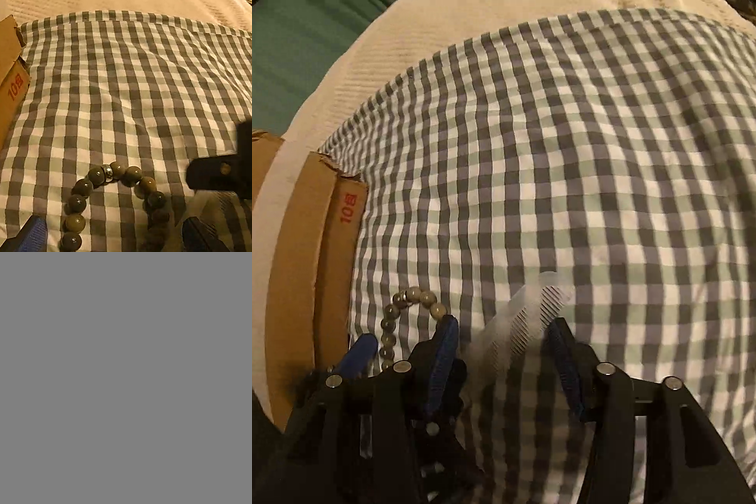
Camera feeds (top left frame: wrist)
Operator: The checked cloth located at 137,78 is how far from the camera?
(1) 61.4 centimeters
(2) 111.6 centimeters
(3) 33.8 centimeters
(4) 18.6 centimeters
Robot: 4
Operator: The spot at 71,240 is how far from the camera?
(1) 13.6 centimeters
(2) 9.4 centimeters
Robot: 2
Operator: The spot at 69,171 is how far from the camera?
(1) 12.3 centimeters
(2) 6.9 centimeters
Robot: 1
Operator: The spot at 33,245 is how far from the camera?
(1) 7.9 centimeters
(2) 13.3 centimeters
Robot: 1
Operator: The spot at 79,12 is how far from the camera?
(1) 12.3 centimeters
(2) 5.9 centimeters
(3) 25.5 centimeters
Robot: 3
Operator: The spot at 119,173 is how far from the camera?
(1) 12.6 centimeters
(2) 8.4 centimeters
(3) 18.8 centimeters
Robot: 1
